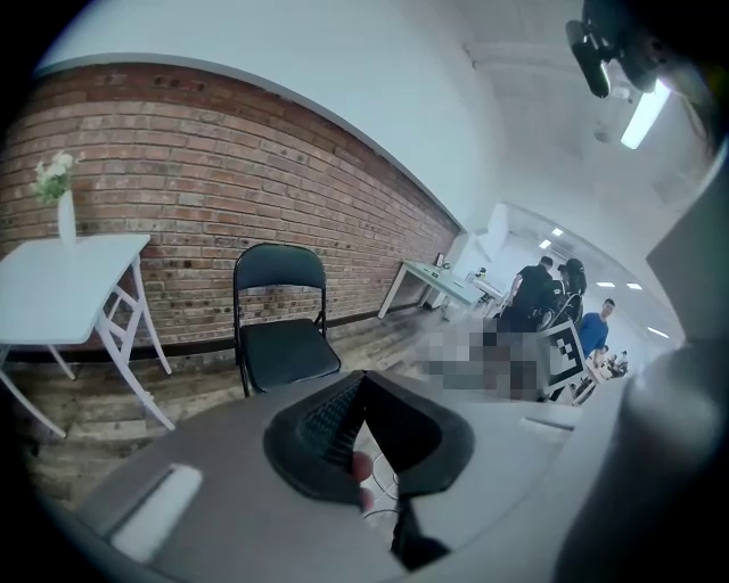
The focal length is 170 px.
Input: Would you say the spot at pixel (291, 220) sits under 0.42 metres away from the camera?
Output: No.
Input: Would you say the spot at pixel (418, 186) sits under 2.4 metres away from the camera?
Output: Yes.
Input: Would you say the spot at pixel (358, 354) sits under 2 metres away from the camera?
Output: Yes.
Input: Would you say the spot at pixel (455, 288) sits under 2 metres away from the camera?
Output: Yes.
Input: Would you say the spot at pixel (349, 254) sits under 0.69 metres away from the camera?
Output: No.
